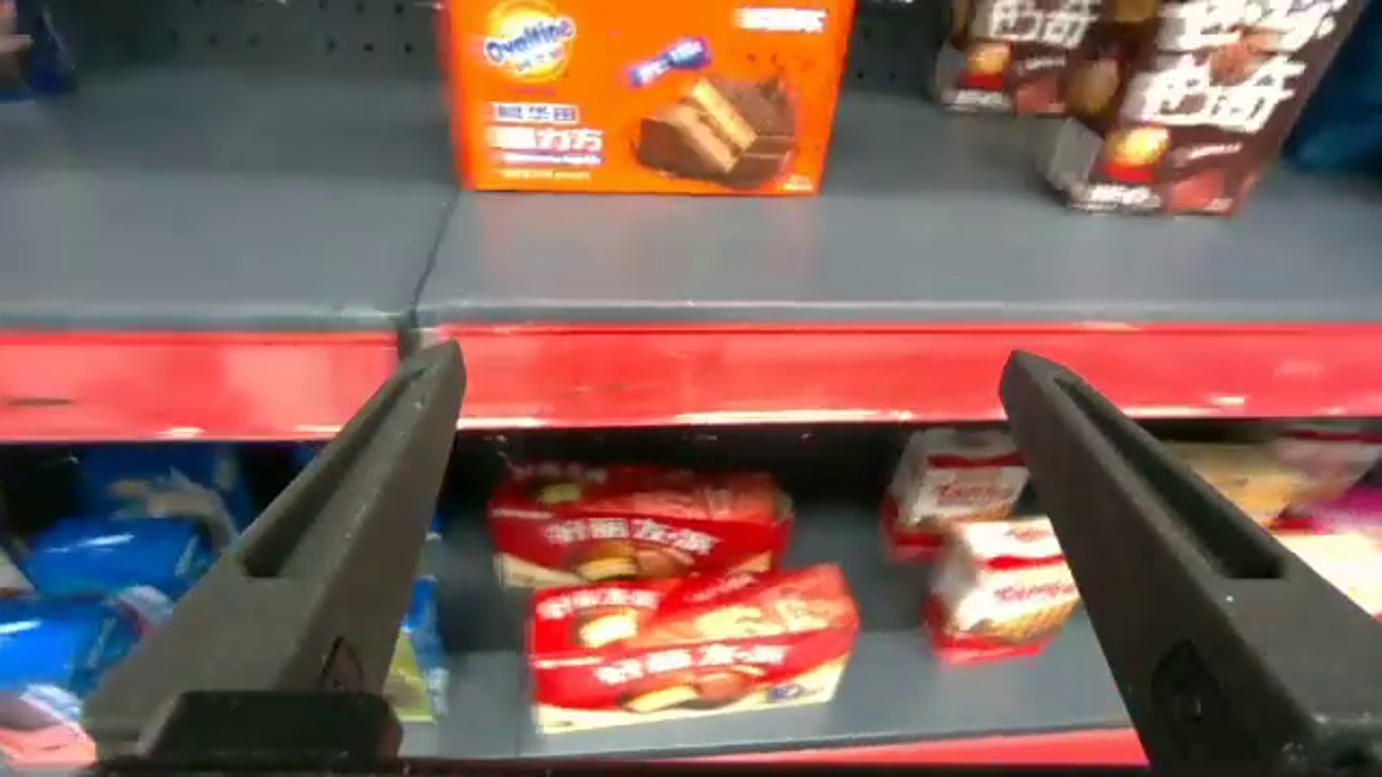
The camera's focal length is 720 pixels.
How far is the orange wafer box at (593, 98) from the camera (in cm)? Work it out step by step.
Real span ≈ 18.2 cm
Opposite edges: (452, 98), (836, 98)
Span in pixels = 836 - 452 = 384 px
Depth = focal length * real span / span in pixels = 720 * 18.2 / 384 = 34.1 cm
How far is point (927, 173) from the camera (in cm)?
41.9
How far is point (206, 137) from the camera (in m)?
0.391
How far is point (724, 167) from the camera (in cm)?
36.4
